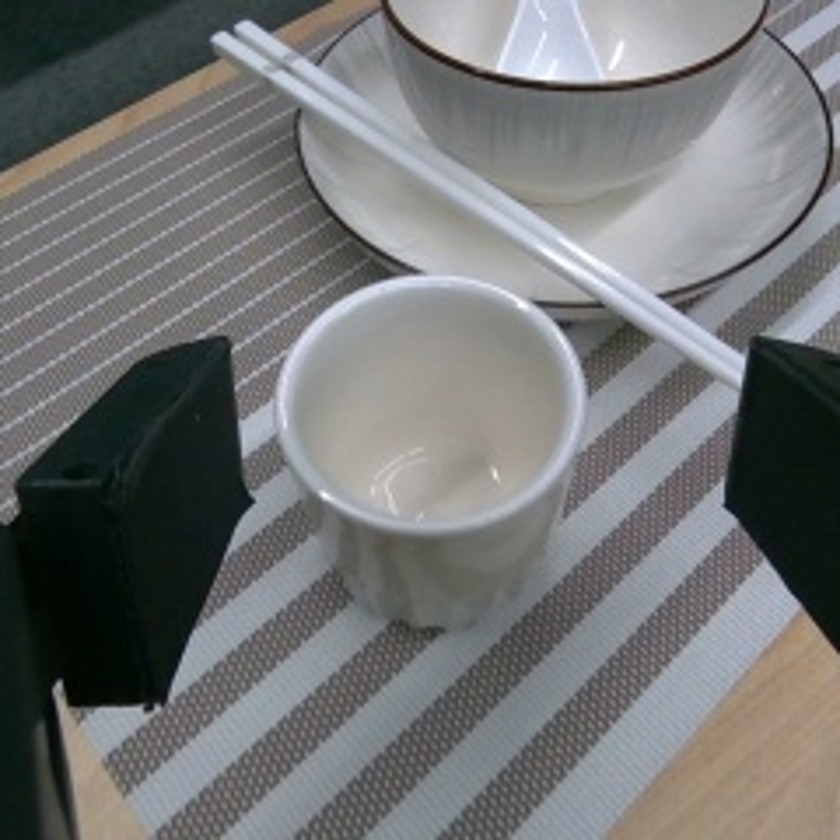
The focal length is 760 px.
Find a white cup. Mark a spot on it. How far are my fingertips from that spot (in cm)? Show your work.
Where the fingertips would meet: pixel (474, 387), depth ~ 10.8 cm
White cup: pixel (432, 435), depth ~ 22.2 cm
Forward = object depth - fingertip depth = 22.2 - 10.8 = 11.4 cm
Right of the fingertips ~ -0.7 cm
Down from the fingertips ~ 0.9 cm
Distance = sqrt(forward**2 + right**2 + down**2) = sqrt(11.4**2 + (-0.7)**2 + 0.9**2) = 11.5 cm
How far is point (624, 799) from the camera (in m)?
0.176
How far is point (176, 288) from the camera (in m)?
0.266
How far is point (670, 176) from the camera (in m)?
0.275
